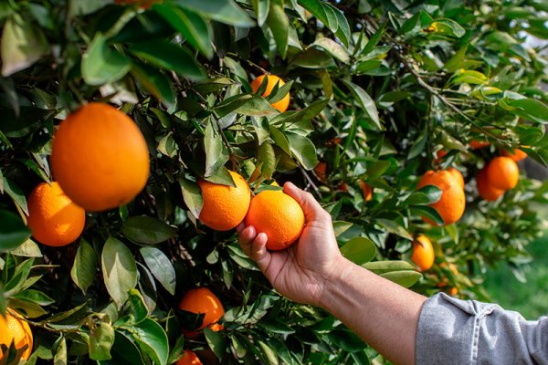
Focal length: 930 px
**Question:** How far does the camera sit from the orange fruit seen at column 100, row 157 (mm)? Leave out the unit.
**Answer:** 695

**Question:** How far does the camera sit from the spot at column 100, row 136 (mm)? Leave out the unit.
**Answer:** 698

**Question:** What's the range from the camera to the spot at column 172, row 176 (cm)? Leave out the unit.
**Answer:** 91.7

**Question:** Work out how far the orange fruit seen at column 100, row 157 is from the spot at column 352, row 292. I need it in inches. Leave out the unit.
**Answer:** 14.6

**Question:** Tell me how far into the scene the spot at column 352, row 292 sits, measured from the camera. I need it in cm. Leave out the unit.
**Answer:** 97.1

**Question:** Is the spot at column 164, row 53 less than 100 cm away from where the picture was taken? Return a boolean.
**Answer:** True

